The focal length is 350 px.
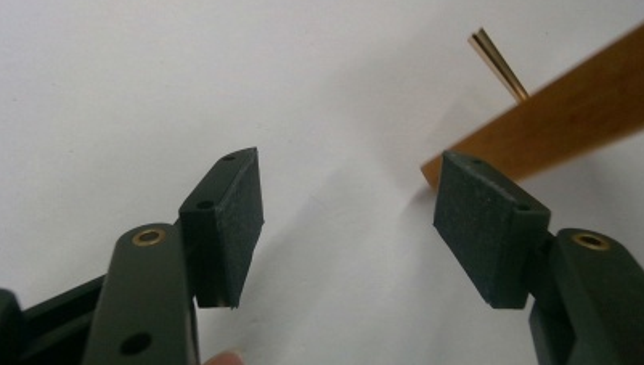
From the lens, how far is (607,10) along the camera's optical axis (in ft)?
0.897

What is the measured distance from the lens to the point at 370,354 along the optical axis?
0.117 meters

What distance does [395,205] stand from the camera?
5.92 inches

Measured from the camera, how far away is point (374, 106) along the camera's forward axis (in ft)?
0.593

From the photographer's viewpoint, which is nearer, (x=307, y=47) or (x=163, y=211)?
(x=163, y=211)

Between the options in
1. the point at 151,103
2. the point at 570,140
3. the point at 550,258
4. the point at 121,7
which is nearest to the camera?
the point at 550,258

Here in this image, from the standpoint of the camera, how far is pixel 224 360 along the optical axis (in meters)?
0.108

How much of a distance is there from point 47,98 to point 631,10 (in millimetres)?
406

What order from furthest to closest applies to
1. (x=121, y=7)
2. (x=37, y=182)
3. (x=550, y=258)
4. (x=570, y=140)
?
1. (x=121, y=7)
2. (x=37, y=182)
3. (x=570, y=140)
4. (x=550, y=258)

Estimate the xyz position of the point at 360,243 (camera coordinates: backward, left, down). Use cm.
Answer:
(-13.9, -1.5, 2.4)

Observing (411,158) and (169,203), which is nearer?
(169,203)

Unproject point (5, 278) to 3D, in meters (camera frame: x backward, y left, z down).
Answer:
(-0.114, 0.103, 0.032)

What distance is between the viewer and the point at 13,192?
0.428 ft

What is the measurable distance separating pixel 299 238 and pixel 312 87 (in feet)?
0.279

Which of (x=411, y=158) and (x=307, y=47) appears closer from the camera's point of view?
(x=411, y=158)

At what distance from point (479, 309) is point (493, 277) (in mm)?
71

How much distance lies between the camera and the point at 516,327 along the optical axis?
128mm

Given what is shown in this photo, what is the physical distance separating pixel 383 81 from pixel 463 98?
0.151ft

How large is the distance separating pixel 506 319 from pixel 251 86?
0.502ft

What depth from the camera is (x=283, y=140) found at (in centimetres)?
16.1

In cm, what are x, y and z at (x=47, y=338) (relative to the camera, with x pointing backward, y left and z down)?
(-5.5, 4.4, 2.5)

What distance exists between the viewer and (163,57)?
7.08 inches
